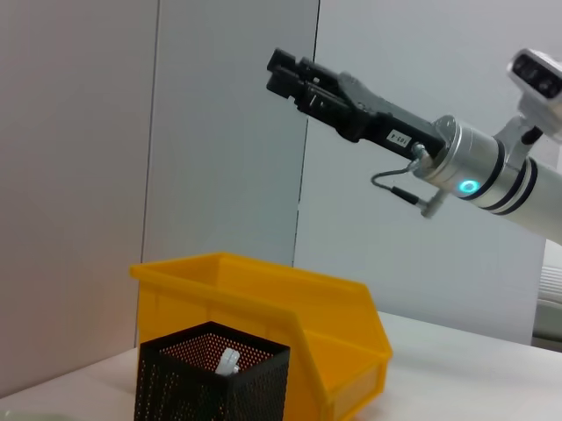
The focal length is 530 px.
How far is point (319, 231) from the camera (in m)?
0.968
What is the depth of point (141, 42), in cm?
58.4
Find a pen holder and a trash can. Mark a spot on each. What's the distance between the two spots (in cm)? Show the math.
Pen holder: at (212, 378), depth ~ 31.1 cm
Trash can: at (255, 384), depth ~ 32.9 cm
Gap in the image plane ~ 2.6 cm
Depth gap = 32.9 - 31.1 = 1.8 cm
Distance = sqrt(gap in the image plane**2 + depth gap**2) = sqrt(2.6**2 + 1.8**2) = 3.2 cm
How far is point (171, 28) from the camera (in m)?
0.623
